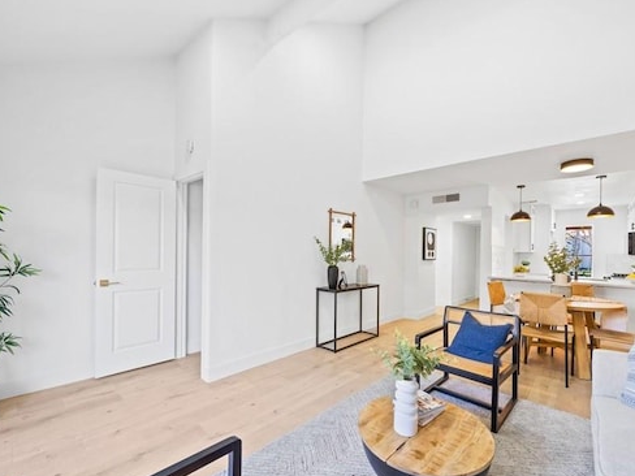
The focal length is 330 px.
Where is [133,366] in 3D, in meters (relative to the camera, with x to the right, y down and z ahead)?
(-1.88, 1.32, 3.40)

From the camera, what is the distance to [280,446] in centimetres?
208

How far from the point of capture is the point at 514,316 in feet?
8.64

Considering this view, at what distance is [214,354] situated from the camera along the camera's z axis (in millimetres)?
3166

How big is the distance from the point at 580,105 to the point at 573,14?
0.84 metres

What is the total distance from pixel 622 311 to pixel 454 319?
1882 millimetres

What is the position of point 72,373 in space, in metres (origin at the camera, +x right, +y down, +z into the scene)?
(-2.27, 1.27, 3.11)

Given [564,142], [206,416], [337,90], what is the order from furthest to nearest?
[337,90], [564,142], [206,416]

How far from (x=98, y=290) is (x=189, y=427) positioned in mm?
1678

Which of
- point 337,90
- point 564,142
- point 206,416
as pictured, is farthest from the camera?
point 337,90

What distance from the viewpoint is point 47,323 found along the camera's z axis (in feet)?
9.92

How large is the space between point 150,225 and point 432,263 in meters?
5.02

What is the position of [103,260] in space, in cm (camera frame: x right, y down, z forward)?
(-204, 23, 324)

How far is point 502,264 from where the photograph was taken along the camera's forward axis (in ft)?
21.7

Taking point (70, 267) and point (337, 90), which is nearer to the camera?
point (70, 267)

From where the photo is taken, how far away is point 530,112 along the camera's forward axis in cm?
321

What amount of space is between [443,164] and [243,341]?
10.1ft

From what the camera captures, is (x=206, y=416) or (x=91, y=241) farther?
(x=91, y=241)

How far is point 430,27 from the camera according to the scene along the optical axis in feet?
13.4

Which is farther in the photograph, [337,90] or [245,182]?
[337,90]

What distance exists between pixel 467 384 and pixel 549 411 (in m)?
0.67

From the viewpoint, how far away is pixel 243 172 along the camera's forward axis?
11.5 feet

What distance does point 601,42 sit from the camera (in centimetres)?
279
